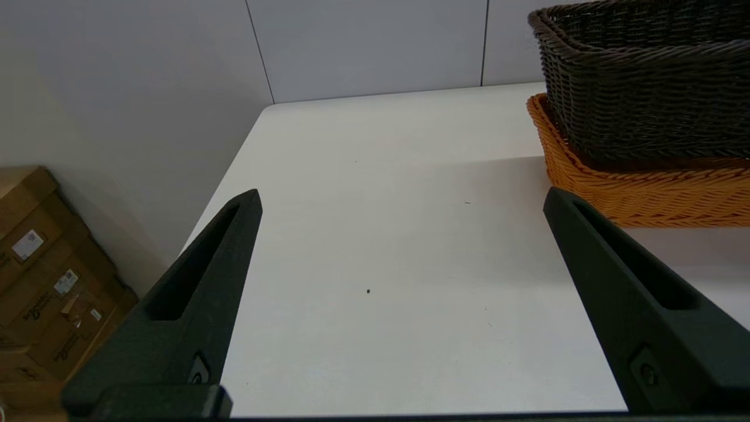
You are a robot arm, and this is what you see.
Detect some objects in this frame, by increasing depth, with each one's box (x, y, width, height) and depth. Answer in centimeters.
1. dark brown wicker basket: [529, 0, 221, 170]; 29.2 cm
2. orange wicker basket: [527, 94, 223, 133]; 35.0 cm
3. brown cardboard box: [0, 166, 57, 74]; 83.8 cm
4. brown cardboard box: [0, 194, 74, 99]; 84.0 cm
5. brown cardboard box: [0, 237, 114, 109]; 87.1 cm

